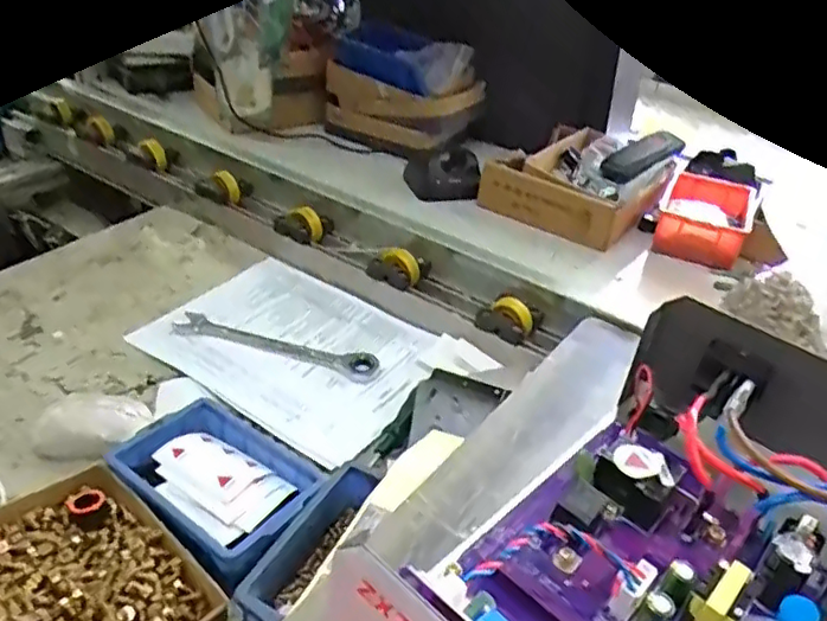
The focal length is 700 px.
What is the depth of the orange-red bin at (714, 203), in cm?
82.8
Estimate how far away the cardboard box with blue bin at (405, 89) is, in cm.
98.4
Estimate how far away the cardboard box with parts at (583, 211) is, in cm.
88.9
